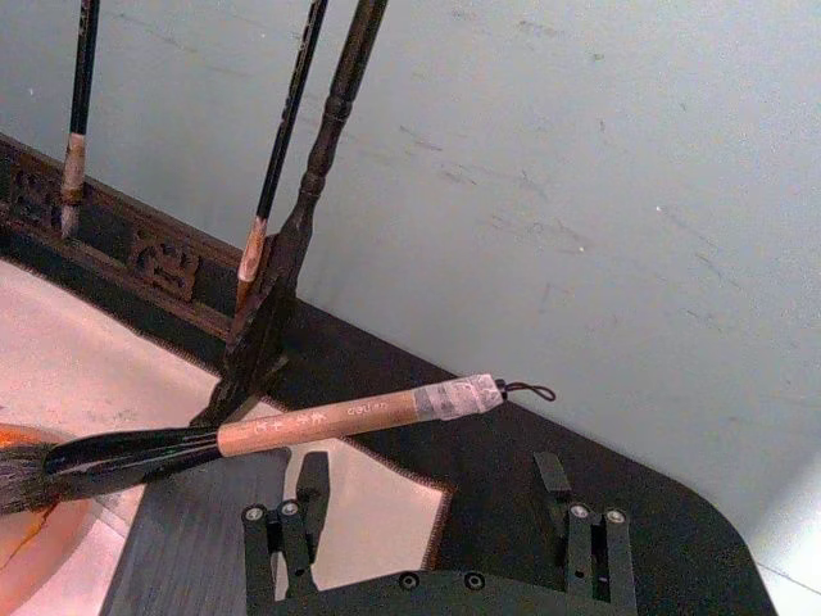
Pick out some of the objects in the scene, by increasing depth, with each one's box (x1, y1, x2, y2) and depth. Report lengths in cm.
calligraphy brush: [0, 373, 555, 515]; 19.2 cm
dark gray ridged mat: [100, 449, 290, 616]; 19.9 cm
orange dish: [0, 425, 90, 616]; 20.8 cm
calligraphy brush: [235, 0, 327, 312]; 28.0 cm
calligraphy brush: [60, 0, 100, 239]; 29.0 cm
beige felt mat: [0, 261, 448, 616]; 31.5 cm

